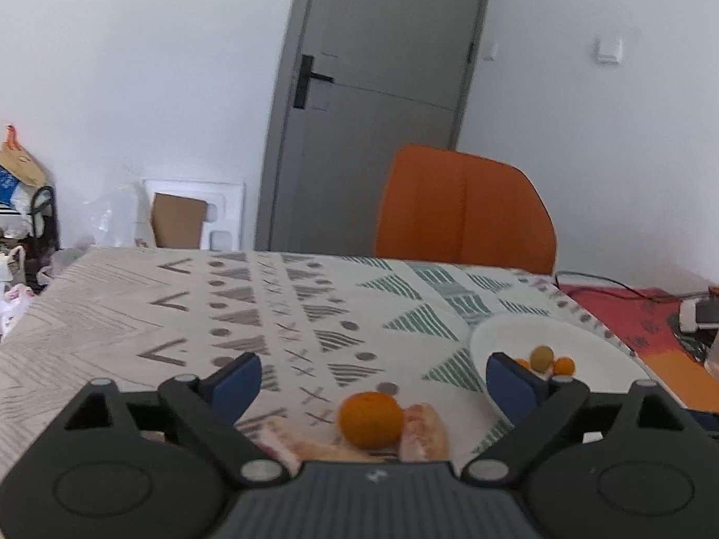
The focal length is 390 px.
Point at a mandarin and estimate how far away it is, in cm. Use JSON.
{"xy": [371, 419], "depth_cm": 23.1}
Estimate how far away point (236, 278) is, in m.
0.416
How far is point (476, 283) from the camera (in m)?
0.540
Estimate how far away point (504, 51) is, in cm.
140.7
